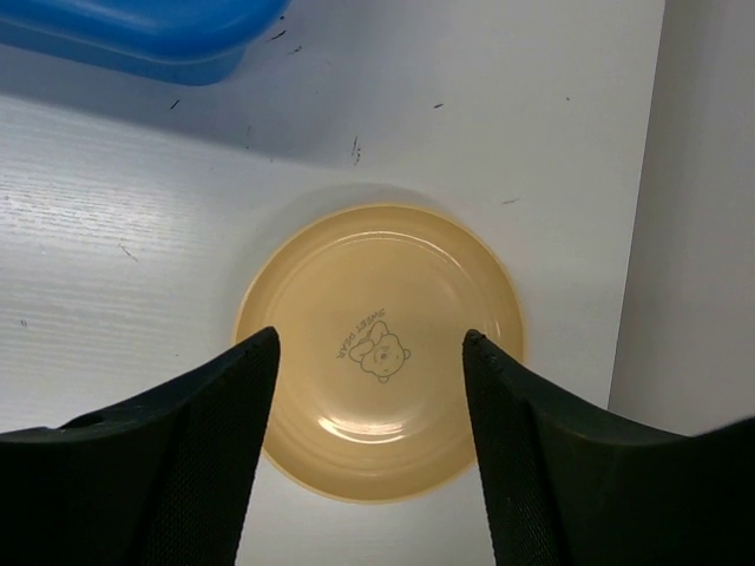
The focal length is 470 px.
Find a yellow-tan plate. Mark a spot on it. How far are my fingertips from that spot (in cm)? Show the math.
Where the fingertips would meet: at (369, 339), depth ≈ 14.9 cm
Yellow-tan plate: at (378, 436), depth ≈ 32.5 cm
Forward = object depth - fingertip depth = 32.5 - 14.9 = 17.6 cm
Right of the fingertips ≈ -0.1 cm
Down from the fingertips ≈ 9.1 cm
Distance = √(forward² + right² + down²) = √(17.6² + (-0.1)² + 9.1²) = 19.8 cm
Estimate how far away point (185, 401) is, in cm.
8.7
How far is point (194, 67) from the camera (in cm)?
25.9
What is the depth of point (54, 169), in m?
0.272
